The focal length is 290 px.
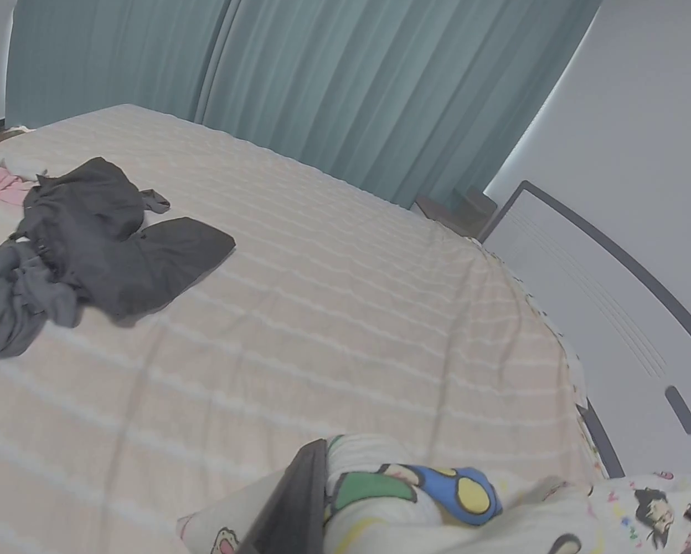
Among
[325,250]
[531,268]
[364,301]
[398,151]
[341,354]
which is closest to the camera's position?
[341,354]

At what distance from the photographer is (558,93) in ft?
4.173

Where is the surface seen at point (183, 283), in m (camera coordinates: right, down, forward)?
(-0.251, 0.008, 0.405)

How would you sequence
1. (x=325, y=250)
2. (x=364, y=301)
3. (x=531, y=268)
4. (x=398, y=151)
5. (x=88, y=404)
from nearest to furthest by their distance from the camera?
(x=88, y=404)
(x=364, y=301)
(x=325, y=250)
(x=531, y=268)
(x=398, y=151)

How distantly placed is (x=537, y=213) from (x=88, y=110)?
2.609 metres

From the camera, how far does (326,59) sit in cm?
126.6

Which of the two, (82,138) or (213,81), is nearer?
(82,138)

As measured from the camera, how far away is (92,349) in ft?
0.875

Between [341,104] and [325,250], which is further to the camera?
[341,104]

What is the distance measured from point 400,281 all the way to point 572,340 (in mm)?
714

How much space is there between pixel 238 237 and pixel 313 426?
420 mm

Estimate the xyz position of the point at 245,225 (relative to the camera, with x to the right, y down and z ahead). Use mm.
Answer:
(-229, -120, 636)

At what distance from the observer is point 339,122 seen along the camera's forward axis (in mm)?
1465

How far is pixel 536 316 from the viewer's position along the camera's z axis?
79.2 cm

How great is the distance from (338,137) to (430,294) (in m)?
1.124

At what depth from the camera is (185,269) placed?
417mm

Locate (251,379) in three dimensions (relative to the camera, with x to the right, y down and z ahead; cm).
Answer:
(-12.5, 13.4, 35.2)

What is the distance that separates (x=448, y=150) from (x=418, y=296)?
1255 mm

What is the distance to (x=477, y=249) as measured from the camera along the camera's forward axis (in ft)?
3.539

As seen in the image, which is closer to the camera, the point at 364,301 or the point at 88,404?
the point at 88,404

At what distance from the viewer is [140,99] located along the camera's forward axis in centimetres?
126.7

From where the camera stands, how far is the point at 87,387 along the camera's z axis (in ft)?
0.760

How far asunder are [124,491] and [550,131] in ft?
6.554
